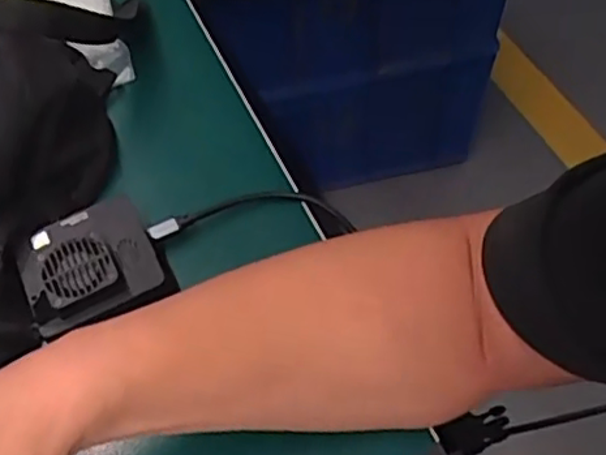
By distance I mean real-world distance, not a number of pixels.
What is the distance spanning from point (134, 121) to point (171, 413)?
0.830 ft

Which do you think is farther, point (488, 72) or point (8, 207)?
point (488, 72)

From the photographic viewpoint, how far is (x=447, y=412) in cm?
38.1

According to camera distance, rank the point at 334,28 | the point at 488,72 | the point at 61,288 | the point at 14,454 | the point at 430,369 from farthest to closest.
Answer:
the point at 488,72, the point at 334,28, the point at 61,288, the point at 430,369, the point at 14,454

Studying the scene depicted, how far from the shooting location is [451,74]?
1126 mm

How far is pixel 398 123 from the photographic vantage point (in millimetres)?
1187

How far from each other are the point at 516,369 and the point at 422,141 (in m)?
0.906

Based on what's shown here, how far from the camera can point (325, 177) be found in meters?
1.256

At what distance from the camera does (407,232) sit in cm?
38.3

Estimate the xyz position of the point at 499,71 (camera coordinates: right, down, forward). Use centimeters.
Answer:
(31.3, -25.1, 119.5)

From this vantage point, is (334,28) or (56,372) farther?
(334,28)

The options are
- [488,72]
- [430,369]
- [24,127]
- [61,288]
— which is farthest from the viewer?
[488,72]

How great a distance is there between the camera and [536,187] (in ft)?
4.753

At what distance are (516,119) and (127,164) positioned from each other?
95.7 cm

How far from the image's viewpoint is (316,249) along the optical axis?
0.373 m

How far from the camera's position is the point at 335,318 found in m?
0.348

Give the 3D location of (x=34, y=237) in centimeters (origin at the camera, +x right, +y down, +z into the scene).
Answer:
(-15.9, 0.7, 42.6)

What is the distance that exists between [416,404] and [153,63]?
30.5cm

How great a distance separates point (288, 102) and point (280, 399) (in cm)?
77.7

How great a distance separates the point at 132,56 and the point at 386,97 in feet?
2.156

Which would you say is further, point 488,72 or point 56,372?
point 488,72

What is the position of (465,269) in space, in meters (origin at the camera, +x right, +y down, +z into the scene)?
(0.080, 0.020, 0.376)

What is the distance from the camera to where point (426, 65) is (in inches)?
42.23
